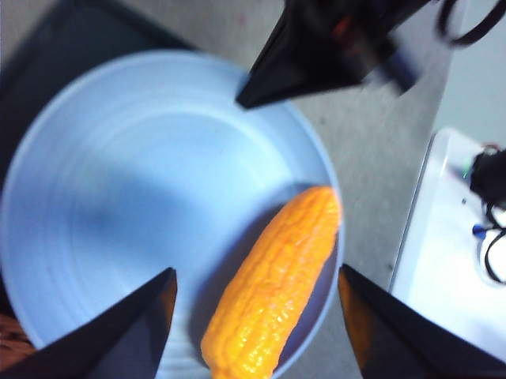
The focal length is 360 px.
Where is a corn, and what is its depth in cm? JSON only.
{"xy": [273, 285], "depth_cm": 21.8}
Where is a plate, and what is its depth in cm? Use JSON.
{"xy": [142, 197], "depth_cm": 24.2}
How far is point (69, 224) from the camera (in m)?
0.22
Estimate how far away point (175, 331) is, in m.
0.24
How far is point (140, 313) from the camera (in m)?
0.09
